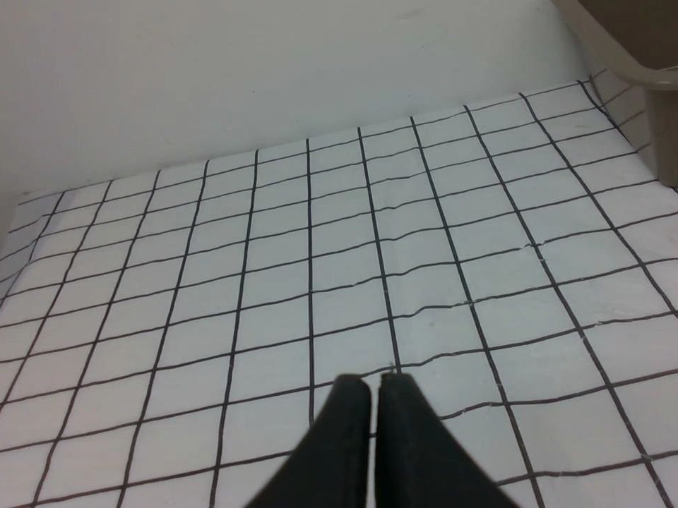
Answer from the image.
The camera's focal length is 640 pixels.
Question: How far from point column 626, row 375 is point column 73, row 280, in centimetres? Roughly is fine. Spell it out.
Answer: Thirty-nine centimetres.

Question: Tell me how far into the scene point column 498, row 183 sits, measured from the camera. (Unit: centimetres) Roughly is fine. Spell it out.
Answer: Forty-six centimetres.

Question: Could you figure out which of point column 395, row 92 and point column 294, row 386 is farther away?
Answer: Point column 395, row 92.

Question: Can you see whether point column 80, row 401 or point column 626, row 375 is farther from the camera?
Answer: Point column 80, row 401.

